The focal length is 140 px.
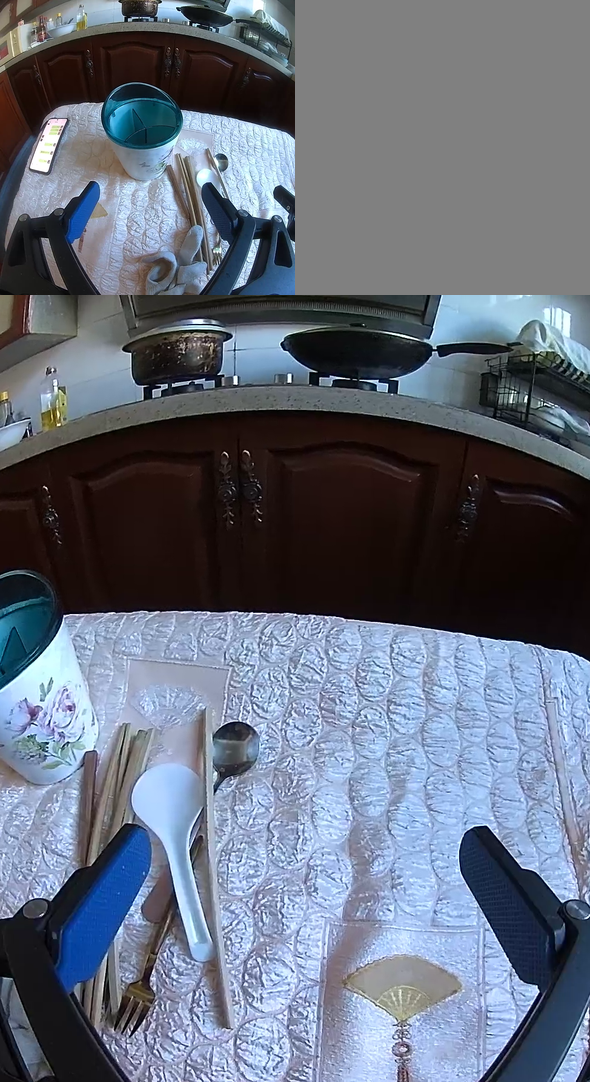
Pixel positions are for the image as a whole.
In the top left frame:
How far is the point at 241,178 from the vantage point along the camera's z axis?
261 millimetres

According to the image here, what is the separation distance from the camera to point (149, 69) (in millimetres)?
617

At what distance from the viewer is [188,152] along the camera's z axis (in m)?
0.307

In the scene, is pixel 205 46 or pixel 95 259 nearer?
pixel 95 259

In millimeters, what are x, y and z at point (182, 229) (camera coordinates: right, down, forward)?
(59, 137, 201)

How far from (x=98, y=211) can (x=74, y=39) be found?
75.8 centimetres

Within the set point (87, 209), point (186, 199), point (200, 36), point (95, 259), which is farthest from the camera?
point (200, 36)

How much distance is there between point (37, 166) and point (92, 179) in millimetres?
156

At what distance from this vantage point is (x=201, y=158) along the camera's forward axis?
297 mm

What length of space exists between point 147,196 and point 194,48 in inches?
25.76

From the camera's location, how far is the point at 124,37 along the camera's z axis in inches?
19.47

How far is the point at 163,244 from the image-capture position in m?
0.184

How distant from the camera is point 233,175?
0.887 ft

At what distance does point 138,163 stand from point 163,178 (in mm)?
83

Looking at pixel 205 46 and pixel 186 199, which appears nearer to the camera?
pixel 186 199

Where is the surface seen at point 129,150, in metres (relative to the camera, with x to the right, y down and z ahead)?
(-0.024, 0.004, 0.182)

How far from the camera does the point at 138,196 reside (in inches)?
9.54
